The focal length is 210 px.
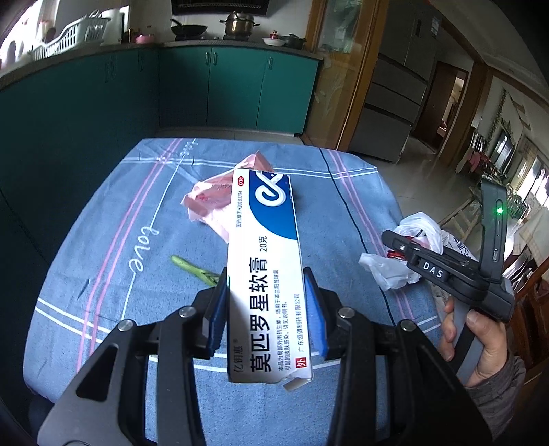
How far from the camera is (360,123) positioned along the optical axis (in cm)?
157.5

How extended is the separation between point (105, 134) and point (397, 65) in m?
2.159

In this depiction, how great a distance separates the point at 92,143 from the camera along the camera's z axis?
669 mm

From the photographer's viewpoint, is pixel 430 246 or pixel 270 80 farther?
pixel 270 80

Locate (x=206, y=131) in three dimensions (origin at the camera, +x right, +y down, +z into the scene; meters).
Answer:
(-0.507, -0.768, 1.648)

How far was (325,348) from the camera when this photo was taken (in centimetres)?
6.5

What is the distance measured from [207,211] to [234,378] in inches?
7.95

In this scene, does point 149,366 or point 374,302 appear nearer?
point 149,366

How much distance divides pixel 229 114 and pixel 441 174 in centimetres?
296.4

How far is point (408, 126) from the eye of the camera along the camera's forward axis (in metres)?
1.584

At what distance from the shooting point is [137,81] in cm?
94.3

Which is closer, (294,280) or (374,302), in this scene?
(294,280)

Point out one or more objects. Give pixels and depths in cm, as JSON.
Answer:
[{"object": "blue tablecloth", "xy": [113, 240], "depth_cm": 21.7}]

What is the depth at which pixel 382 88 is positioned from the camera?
1.329 metres

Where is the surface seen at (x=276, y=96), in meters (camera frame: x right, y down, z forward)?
(0.085, -1.036, 1.532)

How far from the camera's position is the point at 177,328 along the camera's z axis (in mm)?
66

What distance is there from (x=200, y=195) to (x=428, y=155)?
13.350 ft

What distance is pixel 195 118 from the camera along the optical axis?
1568 mm
